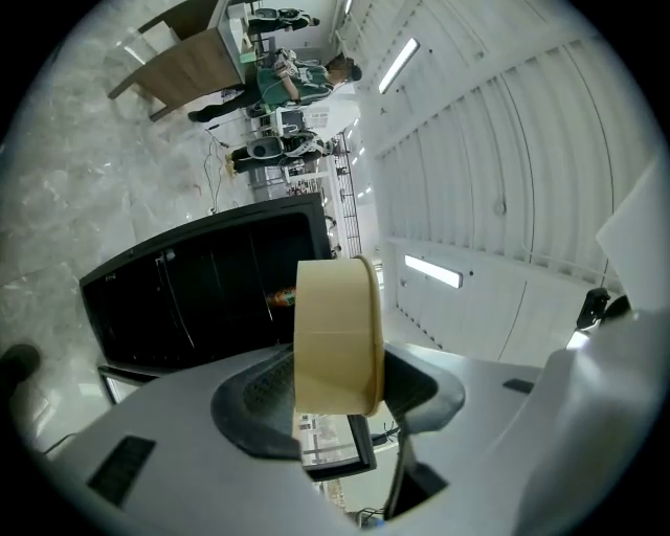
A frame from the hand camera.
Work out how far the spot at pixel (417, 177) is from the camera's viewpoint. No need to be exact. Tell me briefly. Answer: Roughly 217 cm from the viewpoint.
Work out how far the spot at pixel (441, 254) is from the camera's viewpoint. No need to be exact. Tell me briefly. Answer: Roughly 206 cm from the viewpoint.
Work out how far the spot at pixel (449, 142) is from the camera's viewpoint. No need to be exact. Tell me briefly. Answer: Roughly 138 cm from the viewpoint.
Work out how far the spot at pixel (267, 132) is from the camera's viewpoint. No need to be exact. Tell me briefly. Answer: Roughly 245 cm from the viewpoint.
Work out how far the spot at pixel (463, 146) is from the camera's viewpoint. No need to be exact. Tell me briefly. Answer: Roughly 122 cm from the viewpoint.
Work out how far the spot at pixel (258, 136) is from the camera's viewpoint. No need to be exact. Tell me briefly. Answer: Roughly 244 cm from the viewpoint.
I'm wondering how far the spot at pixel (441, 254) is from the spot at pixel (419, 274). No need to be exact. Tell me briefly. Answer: It comes to 72 cm.
